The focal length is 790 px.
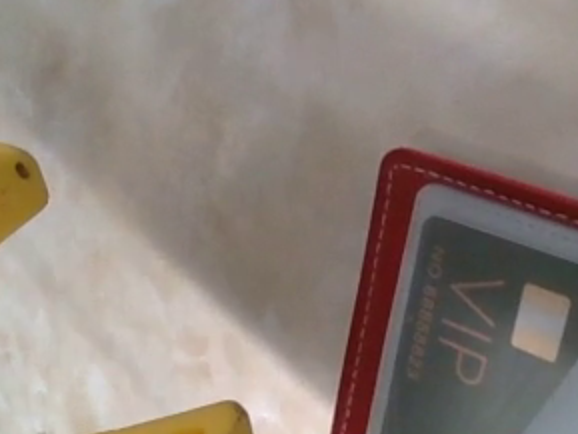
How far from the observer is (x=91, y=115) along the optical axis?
9.46 inches

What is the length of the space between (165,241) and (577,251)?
0.121 metres

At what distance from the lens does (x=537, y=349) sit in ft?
0.427

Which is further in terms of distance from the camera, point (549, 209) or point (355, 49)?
point (355, 49)

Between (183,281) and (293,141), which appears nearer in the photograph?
(293,141)

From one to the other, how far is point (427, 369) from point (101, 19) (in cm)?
14.2

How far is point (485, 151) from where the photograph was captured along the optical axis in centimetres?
13.9

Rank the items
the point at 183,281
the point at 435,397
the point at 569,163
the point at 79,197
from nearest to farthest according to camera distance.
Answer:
the point at 569,163, the point at 435,397, the point at 183,281, the point at 79,197

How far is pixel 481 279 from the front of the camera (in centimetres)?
13.9

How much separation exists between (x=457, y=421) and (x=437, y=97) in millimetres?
61

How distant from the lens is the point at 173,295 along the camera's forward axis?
21.4 cm

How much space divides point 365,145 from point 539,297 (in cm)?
4.9

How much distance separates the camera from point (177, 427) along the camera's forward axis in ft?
0.388

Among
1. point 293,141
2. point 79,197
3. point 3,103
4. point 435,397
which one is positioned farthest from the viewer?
point 3,103

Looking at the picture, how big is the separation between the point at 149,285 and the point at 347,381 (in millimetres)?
78

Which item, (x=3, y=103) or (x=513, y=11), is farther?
(x=3, y=103)

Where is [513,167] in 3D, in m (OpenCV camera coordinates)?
(0.039, -0.009, 0.134)

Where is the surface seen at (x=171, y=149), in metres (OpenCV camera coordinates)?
(-0.029, -0.017, 0.211)

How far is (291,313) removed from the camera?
0.589ft

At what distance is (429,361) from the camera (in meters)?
0.149

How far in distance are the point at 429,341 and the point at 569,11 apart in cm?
6.5

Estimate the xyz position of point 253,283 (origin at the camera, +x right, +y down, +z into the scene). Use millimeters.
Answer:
(-8, 16, 189)

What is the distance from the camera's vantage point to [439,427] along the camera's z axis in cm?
14.6
